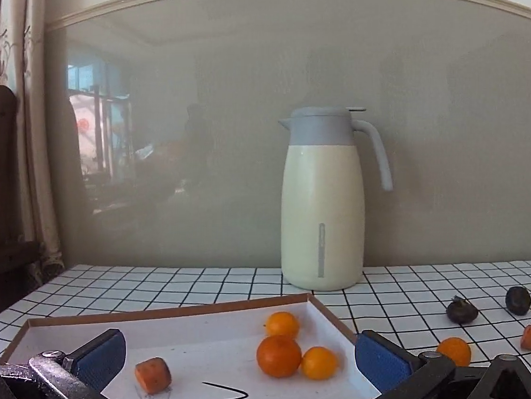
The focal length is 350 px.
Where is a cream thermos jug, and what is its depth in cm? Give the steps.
Location: (323, 201)
Edge pixels: (336, 107), (337, 290)
Size in pixels = √((337 - 336)² + (290 - 107)²) = 183 px
Real size ≈ 27.0 cm
Distance = focal length × real size / size in pixels = 350 × 27.0 / 183 = 51.6 cm
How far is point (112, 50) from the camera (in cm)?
60.8
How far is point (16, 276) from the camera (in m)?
0.612
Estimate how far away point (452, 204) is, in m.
0.591
